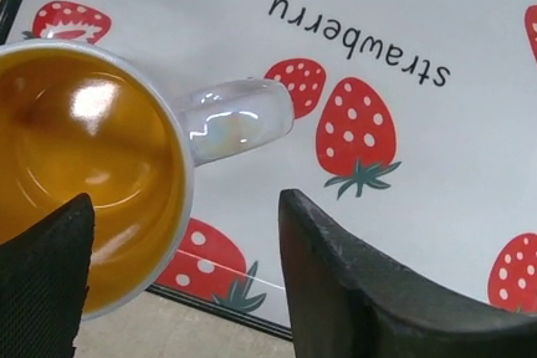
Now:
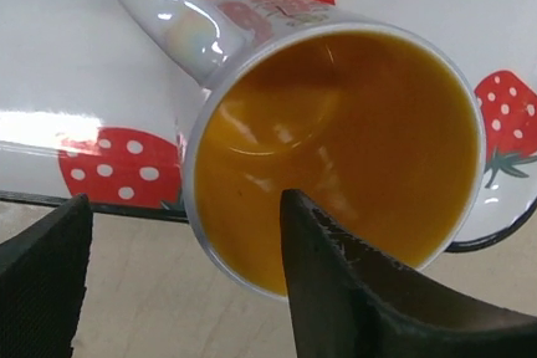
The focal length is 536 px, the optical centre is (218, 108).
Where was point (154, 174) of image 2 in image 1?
[210, 267]
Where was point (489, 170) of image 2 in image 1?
hidden
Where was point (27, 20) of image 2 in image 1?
hidden
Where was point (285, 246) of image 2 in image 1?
on the gripper
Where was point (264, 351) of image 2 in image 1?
out of view
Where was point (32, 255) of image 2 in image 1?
on the gripper
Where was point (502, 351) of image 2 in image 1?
on the gripper
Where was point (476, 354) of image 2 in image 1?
on the gripper
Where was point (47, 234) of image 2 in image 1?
on the gripper
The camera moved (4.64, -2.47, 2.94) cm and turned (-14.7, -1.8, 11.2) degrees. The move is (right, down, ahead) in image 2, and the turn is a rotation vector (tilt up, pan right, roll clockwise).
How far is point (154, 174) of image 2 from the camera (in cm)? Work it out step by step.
In image 1: (210, 267)
Lens distortion: small
With the camera's turn undone = (210, 267) rotated by (14.7, 1.8, -11.2) degrees = (243, 123)
Parallax in x = 243 − 154 = 89 px
Pixels from centre = 243 − 218 = 25 px
Depth = (focal length × move right − pixels from centre × move ahead) / parallax = (536 × 4.64 − 25 × 2.94) / 89 = (2487.04 − 73.5) / 89 = 2413.54 / 89 = 27.1 cm
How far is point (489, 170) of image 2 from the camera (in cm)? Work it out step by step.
In image 1: hidden, so can't triangulate
Depth ≈ 29.3 cm
